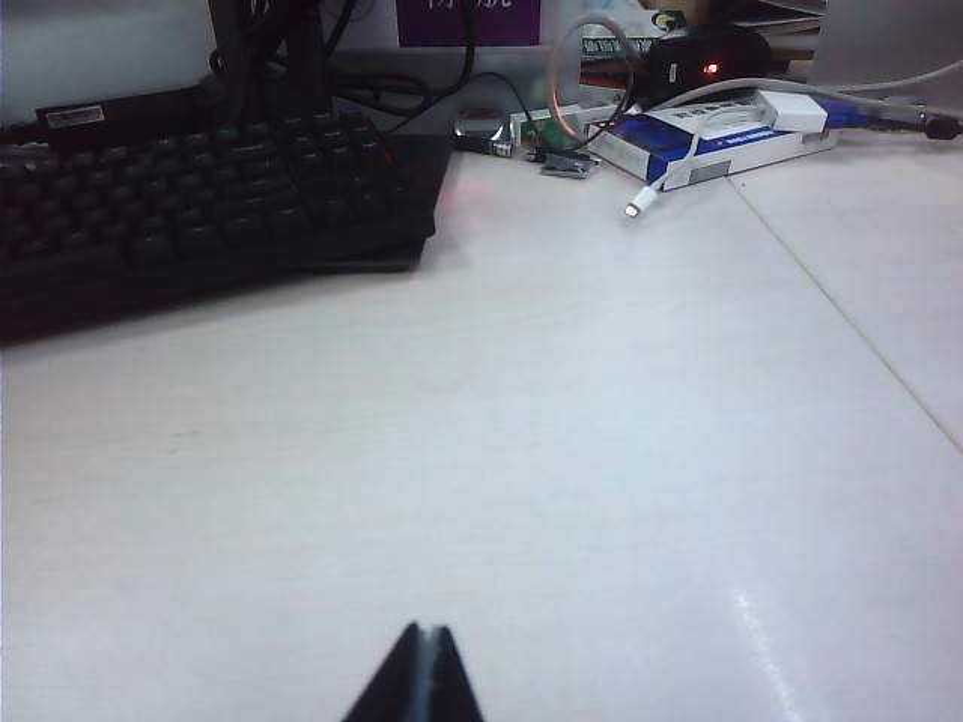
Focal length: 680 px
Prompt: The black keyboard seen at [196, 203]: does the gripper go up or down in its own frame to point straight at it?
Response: down

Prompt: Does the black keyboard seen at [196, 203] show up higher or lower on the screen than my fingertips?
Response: higher

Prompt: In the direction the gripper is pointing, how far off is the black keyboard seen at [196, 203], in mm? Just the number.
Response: 314

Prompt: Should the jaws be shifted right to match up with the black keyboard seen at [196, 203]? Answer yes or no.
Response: no

